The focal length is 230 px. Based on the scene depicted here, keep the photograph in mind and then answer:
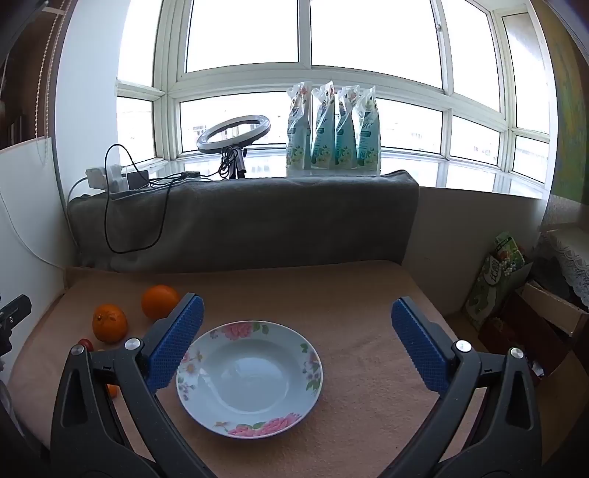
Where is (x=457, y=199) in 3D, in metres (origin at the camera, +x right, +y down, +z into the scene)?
(0.386, -0.078, 0.439)

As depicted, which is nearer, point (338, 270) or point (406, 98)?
point (338, 270)

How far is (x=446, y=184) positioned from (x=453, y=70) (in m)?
1.20

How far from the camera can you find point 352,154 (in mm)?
556

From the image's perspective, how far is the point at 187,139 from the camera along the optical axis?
106.2cm

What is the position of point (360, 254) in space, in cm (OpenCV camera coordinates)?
(13.8, 4.7, 47.0)

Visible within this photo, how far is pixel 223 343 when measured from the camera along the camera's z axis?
285mm

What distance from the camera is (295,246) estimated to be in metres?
0.44

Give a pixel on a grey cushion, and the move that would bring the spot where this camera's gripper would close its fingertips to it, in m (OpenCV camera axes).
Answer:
(239, 221), offset (-0.102, -0.057, 0.271)

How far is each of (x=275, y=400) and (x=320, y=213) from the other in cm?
31.7

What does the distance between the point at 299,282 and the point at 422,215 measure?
11.89 inches

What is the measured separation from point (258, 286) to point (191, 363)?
8.00 inches

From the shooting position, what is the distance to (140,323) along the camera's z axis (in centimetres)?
31.4

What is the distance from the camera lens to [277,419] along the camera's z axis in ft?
0.59

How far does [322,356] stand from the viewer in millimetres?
282

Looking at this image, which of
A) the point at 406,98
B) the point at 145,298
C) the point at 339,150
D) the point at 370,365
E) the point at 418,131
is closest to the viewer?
the point at 370,365

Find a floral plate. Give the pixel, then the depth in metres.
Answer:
(295, 401), 0.206 metres

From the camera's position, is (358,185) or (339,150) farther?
(339,150)

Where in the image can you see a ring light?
[234,132]

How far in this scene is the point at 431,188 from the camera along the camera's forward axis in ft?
1.39
